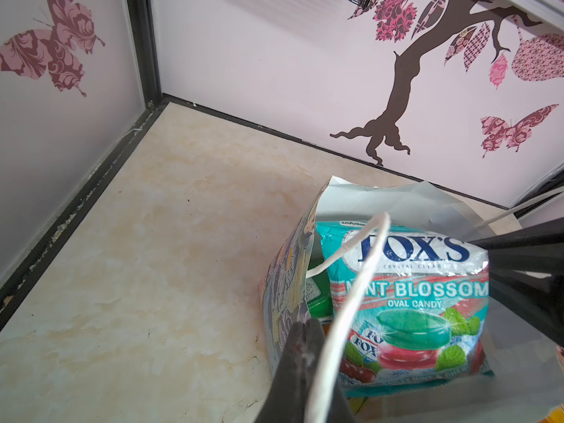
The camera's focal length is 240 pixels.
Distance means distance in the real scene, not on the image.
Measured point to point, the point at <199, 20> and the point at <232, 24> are 6.7 centimeters apart.
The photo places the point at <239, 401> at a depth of 31.5 centimeters.
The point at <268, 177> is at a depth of 53.4 centimeters.
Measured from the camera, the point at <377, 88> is 55.4 centimeters away.
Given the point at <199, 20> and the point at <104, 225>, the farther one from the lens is the point at <199, 20>.
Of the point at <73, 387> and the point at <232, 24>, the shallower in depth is the point at <73, 387>.
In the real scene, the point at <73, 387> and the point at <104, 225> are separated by 19.5 centimeters, point to point.
